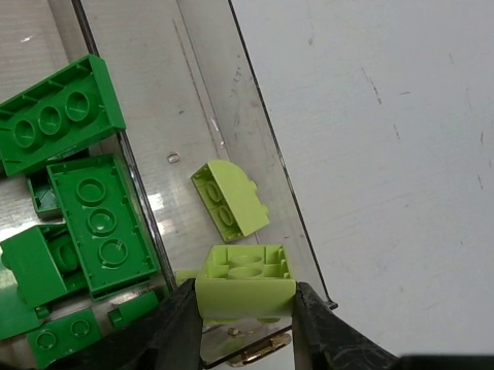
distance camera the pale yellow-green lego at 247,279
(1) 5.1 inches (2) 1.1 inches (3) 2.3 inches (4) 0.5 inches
(1) 5.1 inches

